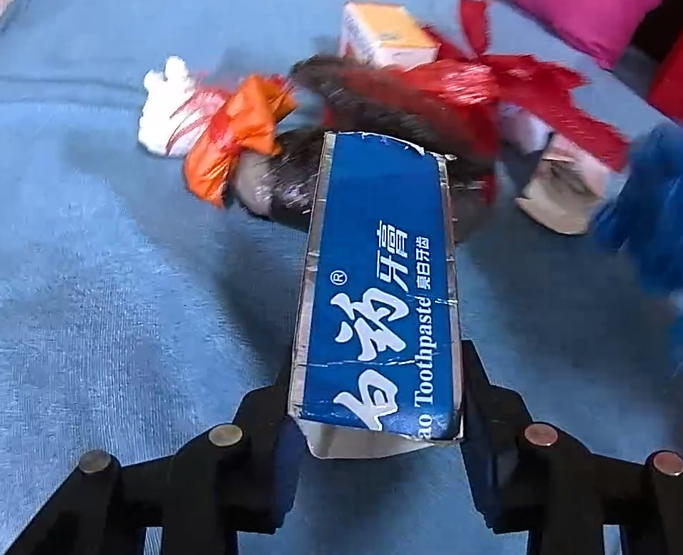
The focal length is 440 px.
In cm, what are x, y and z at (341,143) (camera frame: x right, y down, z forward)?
(0.0, -4.2, 13.5)

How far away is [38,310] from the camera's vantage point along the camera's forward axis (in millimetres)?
176

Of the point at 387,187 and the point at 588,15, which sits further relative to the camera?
the point at 588,15

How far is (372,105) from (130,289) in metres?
0.142

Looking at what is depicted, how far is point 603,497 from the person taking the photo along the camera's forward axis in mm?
62

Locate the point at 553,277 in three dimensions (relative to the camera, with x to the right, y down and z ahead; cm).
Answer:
(11.4, 0.1, 21.8)

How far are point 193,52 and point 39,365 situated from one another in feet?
0.866

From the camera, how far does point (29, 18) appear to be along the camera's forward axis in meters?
0.352

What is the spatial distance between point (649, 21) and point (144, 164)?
0.771m

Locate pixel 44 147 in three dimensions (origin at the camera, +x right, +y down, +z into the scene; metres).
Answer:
(-0.198, -0.080, 0.233)

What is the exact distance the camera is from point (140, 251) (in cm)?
20.1

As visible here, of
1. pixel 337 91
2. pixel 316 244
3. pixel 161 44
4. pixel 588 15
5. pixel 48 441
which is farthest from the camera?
pixel 588 15

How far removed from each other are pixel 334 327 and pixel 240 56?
0.287 metres

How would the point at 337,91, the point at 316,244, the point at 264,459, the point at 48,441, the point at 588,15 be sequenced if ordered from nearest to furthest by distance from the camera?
the point at 264,459 → the point at 316,244 → the point at 48,441 → the point at 337,91 → the point at 588,15

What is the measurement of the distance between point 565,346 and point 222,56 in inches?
12.32

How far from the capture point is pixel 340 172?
0.422 feet

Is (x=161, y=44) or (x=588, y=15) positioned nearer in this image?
(x=161, y=44)

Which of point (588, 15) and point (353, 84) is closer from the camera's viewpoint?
point (353, 84)

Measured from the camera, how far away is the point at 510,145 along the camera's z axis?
27.2cm

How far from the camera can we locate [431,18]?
395 millimetres

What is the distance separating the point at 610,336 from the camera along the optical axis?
0.660 feet

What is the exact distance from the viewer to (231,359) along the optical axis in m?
0.172

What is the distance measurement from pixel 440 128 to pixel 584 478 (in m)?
0.165
